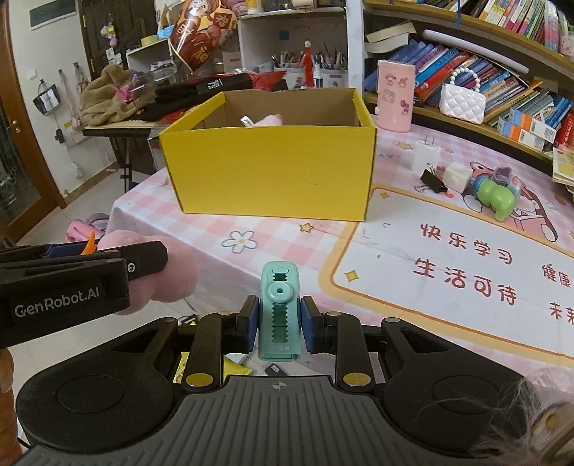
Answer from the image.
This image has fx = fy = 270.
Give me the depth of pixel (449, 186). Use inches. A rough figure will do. 14 inches
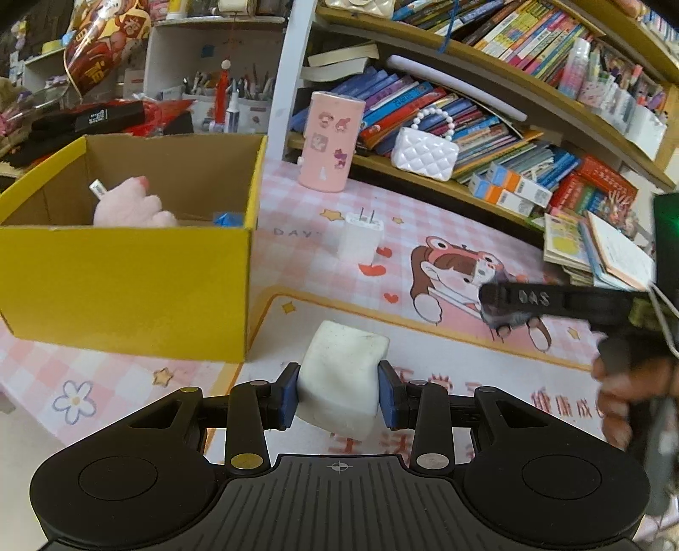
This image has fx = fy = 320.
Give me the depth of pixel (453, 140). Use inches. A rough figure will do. 23 inches
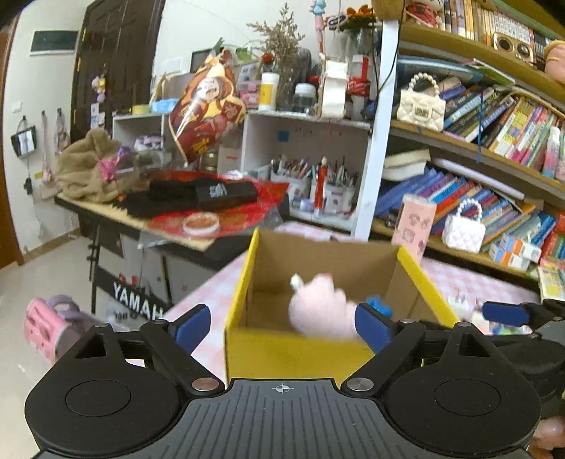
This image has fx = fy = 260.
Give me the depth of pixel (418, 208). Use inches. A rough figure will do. 20 inches
